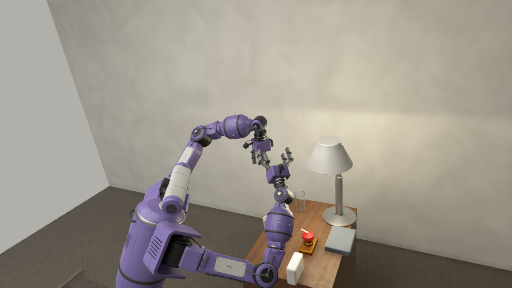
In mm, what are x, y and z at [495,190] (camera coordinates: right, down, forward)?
(1714, 333, 2236)

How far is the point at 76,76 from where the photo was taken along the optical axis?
12.369ft

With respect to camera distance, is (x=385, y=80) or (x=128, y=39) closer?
(x=385, y=80)

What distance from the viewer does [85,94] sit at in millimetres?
3832

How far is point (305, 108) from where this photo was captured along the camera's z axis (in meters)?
2.627

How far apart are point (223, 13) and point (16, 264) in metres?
3.147

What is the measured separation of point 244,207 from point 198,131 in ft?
6.345

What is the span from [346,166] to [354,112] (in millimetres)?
989

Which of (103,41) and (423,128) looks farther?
(103,41)

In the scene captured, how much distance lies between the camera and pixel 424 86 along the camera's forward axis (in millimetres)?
2169

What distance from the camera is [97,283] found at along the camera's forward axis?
8.966 feet

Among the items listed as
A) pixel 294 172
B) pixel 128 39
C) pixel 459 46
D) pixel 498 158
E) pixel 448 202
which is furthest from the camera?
pixel 128 39

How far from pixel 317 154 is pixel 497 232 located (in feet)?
5.811

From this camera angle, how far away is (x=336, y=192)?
75.82 inches

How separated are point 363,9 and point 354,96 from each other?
24.27 inches

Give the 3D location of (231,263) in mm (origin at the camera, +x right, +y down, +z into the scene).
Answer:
(-97, 473, 1238)

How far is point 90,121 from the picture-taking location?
4.007 m

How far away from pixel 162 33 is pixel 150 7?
247mm

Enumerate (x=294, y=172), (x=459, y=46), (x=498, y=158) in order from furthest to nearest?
1. (x=294, y=172)
2. (x=498, y=158)
3. (x=459, y=46)

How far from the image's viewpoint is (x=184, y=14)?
9.103 feet

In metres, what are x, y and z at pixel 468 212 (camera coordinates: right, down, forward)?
(1.620, 0.522, 2.381)

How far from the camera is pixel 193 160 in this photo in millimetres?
1620

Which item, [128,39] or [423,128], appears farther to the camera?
[128,39]
